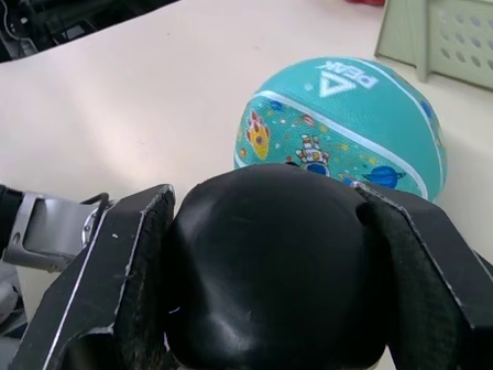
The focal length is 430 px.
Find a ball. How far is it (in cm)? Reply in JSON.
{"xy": [342, 118], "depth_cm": 29.7}
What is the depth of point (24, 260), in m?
0.328
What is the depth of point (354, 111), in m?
0.299
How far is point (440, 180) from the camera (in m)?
0.323
